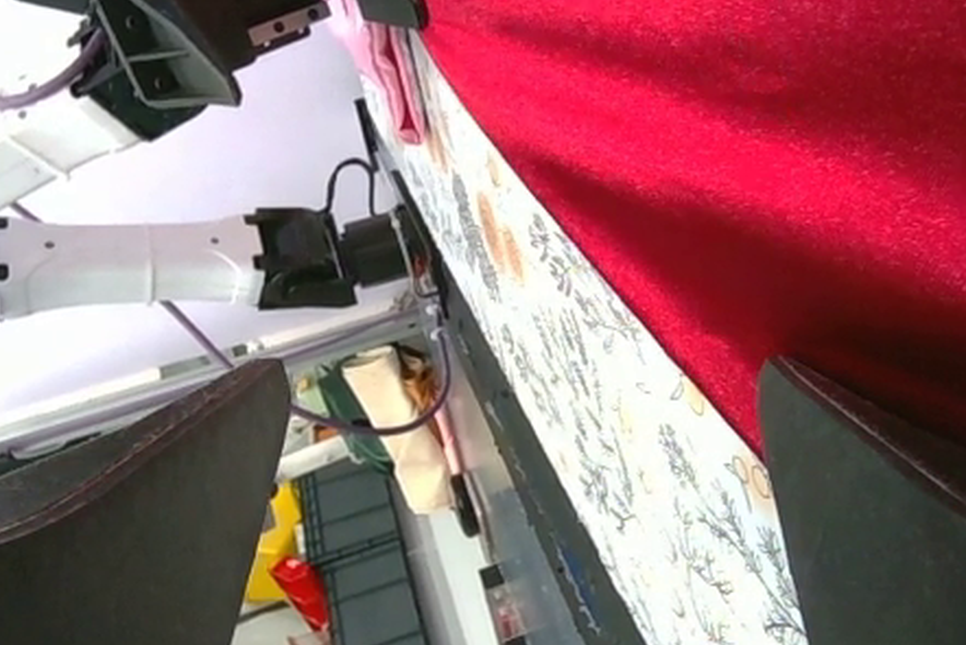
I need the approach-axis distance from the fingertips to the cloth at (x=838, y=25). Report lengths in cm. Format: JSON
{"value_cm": 1.1}
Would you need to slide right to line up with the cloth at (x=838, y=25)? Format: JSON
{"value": true}
